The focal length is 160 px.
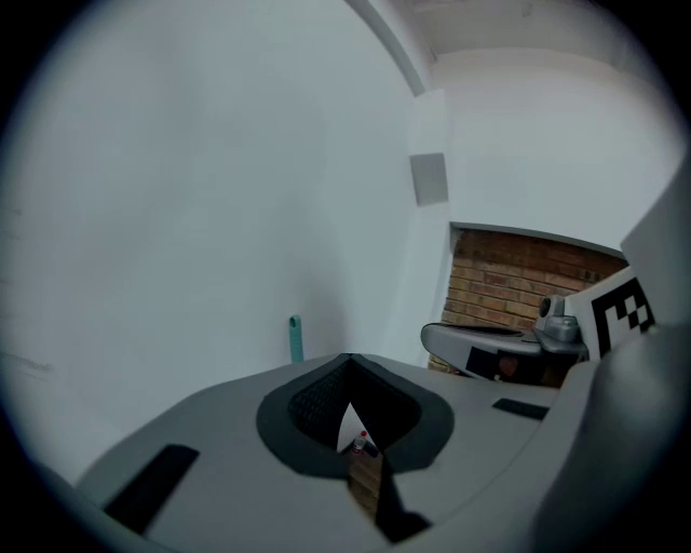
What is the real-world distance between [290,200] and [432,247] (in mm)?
575

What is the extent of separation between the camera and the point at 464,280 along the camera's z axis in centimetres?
68.0

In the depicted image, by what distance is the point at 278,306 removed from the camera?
10.94 inches

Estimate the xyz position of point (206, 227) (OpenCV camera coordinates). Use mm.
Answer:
(-184, -63, 172)

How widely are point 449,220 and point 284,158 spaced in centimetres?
67.2

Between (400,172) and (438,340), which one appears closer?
(438,340)

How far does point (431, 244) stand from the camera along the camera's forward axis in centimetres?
62.2

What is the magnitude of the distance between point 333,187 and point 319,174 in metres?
0.043

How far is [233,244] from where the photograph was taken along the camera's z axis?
0.205 meters

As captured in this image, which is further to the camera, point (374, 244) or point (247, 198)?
point (374, 244)

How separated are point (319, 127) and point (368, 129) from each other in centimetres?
18.9

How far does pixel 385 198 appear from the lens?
47.5cm

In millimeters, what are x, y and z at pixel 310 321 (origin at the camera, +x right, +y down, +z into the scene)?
(-77, 100, 341)

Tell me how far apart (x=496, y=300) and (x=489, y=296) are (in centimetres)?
3.6

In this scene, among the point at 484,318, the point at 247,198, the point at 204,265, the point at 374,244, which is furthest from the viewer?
the point at 484,318

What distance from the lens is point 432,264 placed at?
0.614m

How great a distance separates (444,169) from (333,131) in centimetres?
46.6

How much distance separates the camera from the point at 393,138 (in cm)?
45.3

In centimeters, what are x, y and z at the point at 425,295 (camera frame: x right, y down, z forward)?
(32.3, 8.2, 62.0)

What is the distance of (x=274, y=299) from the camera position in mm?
271

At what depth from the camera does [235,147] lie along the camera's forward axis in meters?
0.169

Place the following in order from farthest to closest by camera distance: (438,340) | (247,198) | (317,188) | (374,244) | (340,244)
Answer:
(374,244), (340,244), (317,188), (247,198), (438,340)
